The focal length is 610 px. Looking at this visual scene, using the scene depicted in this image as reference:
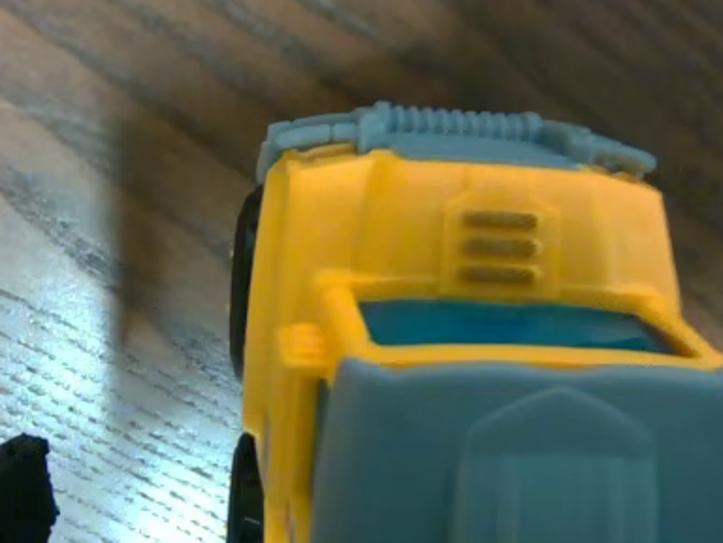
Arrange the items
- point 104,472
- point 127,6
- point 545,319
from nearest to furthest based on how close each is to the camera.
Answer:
point 545,319
point 127,6
point 104,472

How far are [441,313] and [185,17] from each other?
7.1 cm

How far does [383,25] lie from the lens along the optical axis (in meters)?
0.11

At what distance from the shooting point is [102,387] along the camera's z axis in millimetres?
117

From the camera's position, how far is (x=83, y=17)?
3.95 inches

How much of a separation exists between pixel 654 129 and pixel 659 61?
0.48 inches

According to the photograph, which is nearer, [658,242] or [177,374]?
[658,242]

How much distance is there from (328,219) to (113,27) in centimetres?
5.9

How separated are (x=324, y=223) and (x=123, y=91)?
0.178ft

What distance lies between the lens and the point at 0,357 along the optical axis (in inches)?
4.44

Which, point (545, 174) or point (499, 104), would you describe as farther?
point (499, 104)

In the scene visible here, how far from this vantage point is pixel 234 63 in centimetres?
10.5

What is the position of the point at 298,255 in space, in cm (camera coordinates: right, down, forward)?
(-0.8, -0.2, 7.4)

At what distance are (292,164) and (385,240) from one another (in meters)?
0.02

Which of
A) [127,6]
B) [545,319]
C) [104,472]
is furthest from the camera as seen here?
[104,472]

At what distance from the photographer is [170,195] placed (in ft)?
0.36

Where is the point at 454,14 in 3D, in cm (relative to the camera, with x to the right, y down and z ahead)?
(1.6, -4.5, 10.8)

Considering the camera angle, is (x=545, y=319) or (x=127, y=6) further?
(x=127, y=6)

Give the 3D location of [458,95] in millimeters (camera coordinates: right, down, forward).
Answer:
(17, -32, 111)

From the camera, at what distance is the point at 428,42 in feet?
0.35

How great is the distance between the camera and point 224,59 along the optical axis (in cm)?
10.5

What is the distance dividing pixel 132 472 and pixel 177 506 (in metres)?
0.01

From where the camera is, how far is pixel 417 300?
7.1cm
